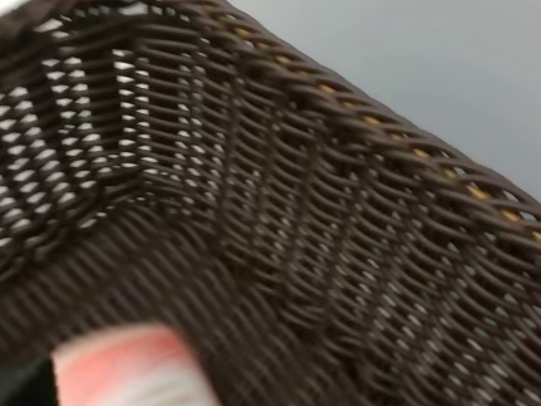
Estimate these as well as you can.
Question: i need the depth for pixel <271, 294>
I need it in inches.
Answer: 13.6 inches, roughly.

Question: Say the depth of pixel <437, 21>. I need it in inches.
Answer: I'd say 13.9 inches.

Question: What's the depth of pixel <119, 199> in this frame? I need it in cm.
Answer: Its depth is about 37.1 centimeters.

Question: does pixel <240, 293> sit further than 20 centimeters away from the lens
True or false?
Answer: True.

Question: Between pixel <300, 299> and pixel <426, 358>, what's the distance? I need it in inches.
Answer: roughly 2.5 inches

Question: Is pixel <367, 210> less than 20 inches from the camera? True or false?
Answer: True.

